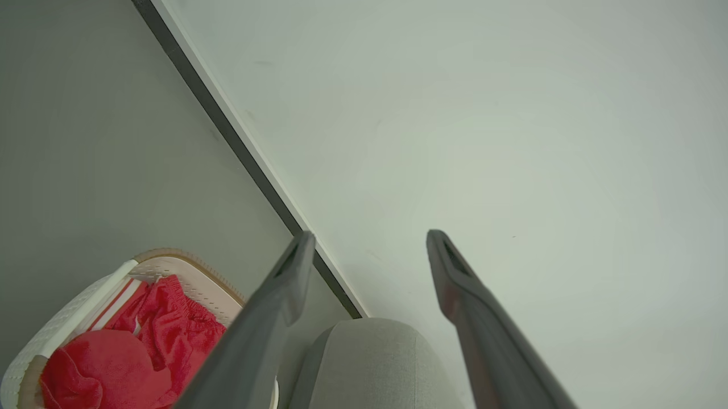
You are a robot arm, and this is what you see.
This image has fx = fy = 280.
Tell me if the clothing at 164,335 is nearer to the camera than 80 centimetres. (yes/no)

yes

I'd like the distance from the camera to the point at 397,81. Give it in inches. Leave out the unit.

22.4

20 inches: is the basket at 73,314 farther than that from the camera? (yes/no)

no

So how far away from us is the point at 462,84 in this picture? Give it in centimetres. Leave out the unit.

55.4

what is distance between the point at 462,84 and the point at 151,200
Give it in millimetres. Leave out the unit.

632

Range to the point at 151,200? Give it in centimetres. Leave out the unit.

49.8

